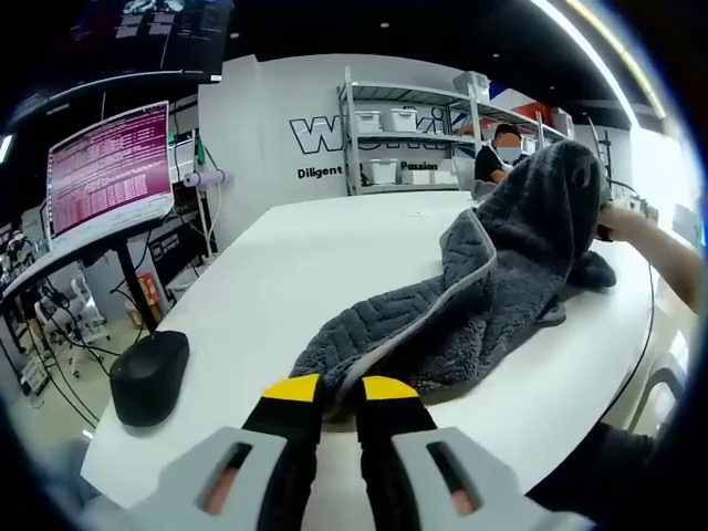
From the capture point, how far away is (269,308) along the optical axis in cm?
23.3

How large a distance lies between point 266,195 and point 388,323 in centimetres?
267.7

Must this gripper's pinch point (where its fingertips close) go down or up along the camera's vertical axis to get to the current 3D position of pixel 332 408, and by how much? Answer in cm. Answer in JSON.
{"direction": "down", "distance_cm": 2.1}

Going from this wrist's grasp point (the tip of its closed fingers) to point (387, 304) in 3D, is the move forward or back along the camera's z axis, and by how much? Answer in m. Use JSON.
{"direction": "forward", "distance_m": 0.063}

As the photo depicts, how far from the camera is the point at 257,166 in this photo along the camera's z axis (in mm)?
2342

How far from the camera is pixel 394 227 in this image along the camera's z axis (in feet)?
1.59

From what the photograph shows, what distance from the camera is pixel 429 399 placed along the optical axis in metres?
0.12

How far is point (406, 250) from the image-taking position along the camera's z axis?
34.9 centimetres

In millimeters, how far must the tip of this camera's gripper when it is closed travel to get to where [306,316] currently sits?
96

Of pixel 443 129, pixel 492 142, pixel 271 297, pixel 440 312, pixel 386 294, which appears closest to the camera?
pixel 440 312

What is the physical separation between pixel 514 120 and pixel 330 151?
2.87 m

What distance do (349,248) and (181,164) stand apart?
341.9 cm

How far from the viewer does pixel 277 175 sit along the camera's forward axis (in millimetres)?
2476

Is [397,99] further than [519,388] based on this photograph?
Yes

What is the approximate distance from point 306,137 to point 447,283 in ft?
8.95

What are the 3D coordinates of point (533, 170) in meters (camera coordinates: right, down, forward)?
(0.221, -0.114, 0.189)

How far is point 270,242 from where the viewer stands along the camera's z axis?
47.2 centimetres

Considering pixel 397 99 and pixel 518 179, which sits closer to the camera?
pixel 518 179

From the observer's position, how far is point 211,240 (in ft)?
7.88

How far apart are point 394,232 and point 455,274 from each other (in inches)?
10.45

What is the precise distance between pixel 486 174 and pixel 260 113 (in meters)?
2.39

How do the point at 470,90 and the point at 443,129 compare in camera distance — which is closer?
the point at 470,90

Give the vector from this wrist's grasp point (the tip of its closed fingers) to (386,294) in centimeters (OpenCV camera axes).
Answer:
(3.7, -2.7, 7.4)

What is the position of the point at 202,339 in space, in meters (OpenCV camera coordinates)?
(-0.138, 0.068, 0.186)

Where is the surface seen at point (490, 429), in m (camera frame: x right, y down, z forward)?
(0.079, 0.089, 0.086)

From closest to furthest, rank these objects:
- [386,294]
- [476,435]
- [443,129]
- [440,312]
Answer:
[476,435] < [440,312] < [386,294] < [443,129]

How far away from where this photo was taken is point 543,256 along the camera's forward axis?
0.19 m
